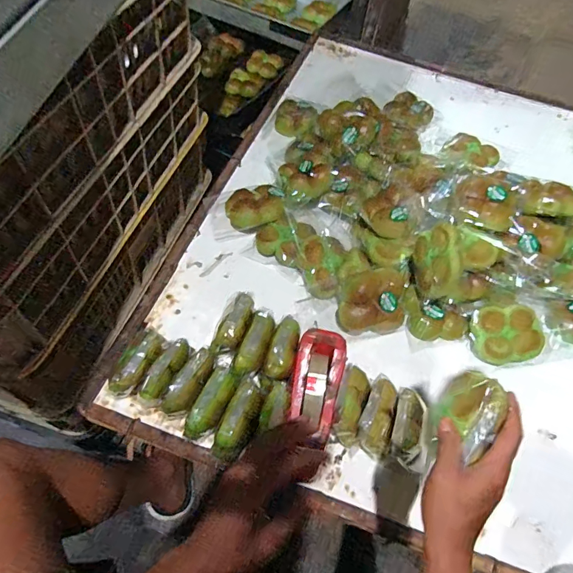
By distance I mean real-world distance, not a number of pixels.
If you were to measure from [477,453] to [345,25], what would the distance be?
60.90 inches

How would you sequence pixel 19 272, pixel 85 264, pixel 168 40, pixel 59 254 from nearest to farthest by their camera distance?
pixel 19 272 < pixel 59 254 < pixel 85 264 < pixel 168 40

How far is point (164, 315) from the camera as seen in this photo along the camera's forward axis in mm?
711

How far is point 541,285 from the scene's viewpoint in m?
0.693

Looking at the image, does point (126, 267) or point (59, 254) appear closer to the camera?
point (59, 254)

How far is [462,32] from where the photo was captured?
190.1 cm

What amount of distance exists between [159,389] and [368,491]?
1.104 feet

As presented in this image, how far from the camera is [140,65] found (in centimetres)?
56.0

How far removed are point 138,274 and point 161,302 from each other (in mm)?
68

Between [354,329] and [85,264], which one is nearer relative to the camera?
[85,264]

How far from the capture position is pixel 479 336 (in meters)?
0.698

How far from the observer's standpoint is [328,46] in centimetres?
120.8

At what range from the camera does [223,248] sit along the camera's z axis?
0.794 meters

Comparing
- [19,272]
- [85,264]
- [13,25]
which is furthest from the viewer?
[85,264]

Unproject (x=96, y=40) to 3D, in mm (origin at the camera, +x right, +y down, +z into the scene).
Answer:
(-204, -261, 455)

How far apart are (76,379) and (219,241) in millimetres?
352

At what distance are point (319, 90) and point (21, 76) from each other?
0.881 m

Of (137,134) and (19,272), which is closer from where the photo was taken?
(19,272)

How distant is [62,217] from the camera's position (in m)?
0.476

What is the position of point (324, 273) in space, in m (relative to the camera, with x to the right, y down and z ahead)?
(0.066, -0.021, 0.734)

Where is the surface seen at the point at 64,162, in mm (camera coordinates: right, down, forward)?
(-244, -134, 456)

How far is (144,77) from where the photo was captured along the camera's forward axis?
0.574 metres
